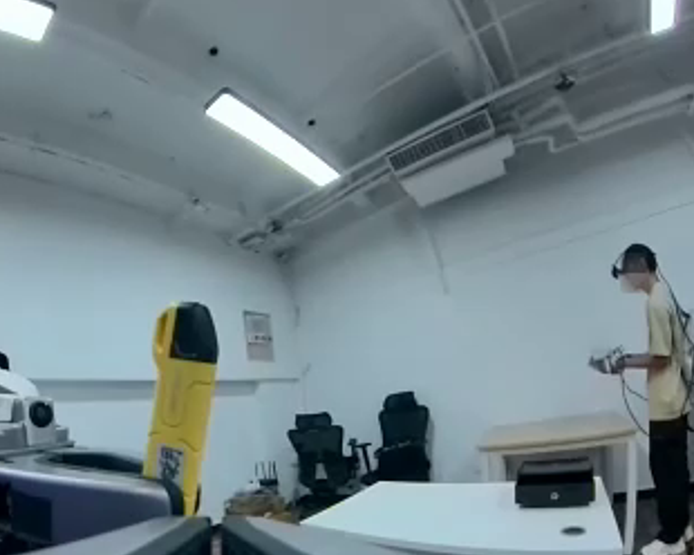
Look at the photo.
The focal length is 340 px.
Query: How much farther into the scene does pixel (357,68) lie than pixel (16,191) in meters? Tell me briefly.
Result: Close to 0.84m.
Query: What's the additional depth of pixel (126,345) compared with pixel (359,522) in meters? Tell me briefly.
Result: Depth difference is 1.15m.
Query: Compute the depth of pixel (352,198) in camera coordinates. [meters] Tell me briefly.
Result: Its depth is about 3.55m.
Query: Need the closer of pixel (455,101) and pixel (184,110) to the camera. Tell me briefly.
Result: Pixel (184,110) is in front.
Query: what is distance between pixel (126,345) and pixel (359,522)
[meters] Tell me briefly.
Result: Best guess: 2.09m.
